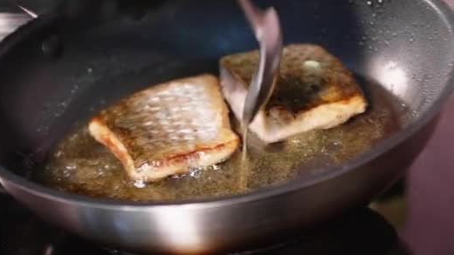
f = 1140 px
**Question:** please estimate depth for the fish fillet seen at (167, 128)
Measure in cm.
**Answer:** 68.9 cm

